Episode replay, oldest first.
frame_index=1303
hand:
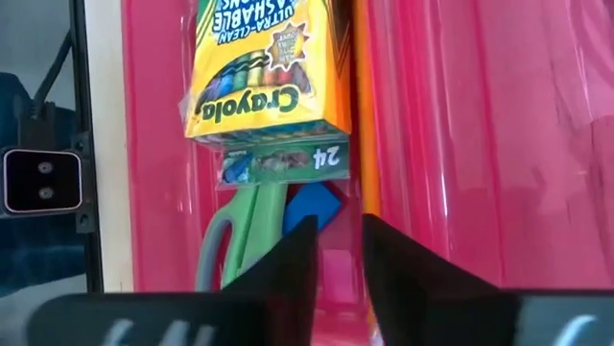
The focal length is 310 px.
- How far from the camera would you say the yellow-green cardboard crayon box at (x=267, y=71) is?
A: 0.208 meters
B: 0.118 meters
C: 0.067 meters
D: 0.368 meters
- B
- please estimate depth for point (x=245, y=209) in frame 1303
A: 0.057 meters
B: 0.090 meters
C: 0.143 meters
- C
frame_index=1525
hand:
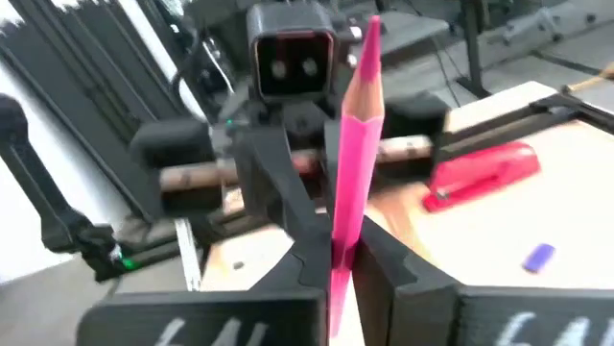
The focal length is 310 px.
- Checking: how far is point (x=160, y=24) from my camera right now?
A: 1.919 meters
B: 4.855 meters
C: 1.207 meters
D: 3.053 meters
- D
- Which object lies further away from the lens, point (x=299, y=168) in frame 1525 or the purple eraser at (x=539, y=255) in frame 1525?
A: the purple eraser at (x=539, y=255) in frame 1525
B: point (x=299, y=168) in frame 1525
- A
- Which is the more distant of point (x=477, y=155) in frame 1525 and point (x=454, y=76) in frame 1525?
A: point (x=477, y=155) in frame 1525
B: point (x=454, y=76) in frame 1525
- B
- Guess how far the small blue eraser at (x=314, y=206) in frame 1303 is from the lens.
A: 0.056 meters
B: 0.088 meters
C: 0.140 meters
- C
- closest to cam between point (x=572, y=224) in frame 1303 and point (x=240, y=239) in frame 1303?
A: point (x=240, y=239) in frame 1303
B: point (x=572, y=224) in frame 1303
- B
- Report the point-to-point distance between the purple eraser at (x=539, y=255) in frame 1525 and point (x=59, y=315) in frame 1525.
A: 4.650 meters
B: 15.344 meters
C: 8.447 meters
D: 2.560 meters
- D
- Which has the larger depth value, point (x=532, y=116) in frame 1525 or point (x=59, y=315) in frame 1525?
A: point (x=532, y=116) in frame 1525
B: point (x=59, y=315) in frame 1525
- B
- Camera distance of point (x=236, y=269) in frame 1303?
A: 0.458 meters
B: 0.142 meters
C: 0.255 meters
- B
